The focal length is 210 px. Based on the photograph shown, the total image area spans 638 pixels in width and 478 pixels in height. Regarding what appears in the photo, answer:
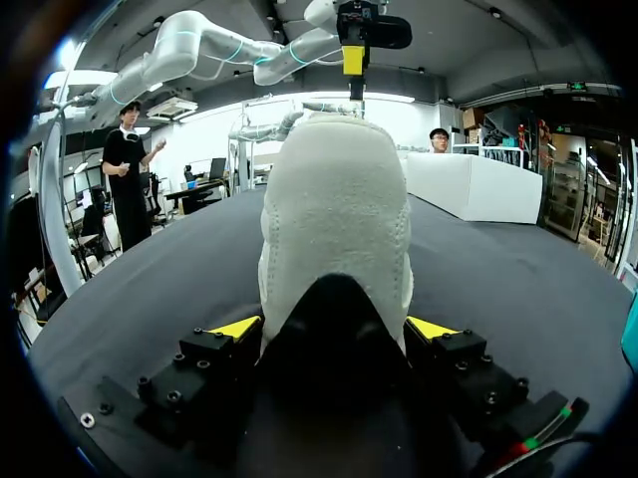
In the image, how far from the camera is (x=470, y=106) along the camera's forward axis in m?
3.346

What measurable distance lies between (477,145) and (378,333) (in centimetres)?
450.2

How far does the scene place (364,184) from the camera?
0.078 meters

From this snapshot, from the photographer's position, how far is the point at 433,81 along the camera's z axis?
11.290 ft

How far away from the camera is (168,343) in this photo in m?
0.104

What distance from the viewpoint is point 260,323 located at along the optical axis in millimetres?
102

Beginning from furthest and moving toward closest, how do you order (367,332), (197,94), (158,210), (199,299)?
(197,94), (158,210), (199,299), (367,332)

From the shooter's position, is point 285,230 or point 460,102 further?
point 460,102

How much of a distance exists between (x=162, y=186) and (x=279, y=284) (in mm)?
6258

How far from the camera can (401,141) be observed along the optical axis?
4.184 meters

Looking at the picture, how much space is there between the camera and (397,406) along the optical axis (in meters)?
0.079

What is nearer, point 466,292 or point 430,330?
point 430,330

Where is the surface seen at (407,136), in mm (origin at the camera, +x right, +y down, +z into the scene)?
(1687, -2488, 4147)

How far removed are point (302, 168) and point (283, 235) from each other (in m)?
0.028

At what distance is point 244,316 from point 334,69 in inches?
202.12

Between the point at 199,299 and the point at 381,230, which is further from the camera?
the point at 199,299

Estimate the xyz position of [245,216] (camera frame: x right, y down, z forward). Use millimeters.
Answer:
(-191, -62, 424)

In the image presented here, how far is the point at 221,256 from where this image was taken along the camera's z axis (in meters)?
0.240

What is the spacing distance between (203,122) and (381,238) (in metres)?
5.968

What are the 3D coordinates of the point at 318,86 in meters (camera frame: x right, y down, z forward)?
(-0.336, -3.503, 3.635)

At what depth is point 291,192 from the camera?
0.081 m

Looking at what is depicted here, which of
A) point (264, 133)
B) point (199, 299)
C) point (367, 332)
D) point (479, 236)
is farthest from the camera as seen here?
point (264, 133)

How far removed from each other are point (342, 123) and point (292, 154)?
2.5 cm
